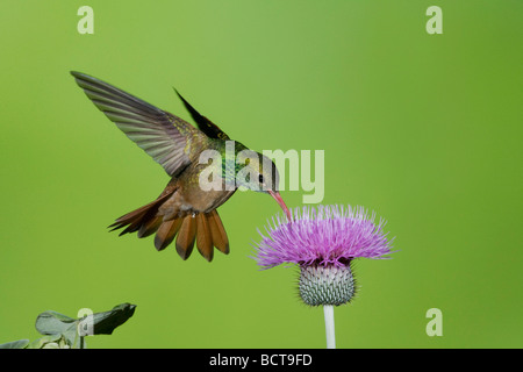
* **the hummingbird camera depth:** 425mm
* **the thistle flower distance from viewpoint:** 383mm
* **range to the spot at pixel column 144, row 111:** 402mm
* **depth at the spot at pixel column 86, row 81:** 375mm
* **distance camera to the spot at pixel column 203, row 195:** 415mm
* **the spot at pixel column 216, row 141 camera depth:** 420mm
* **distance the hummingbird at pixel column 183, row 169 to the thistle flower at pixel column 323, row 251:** 82mm
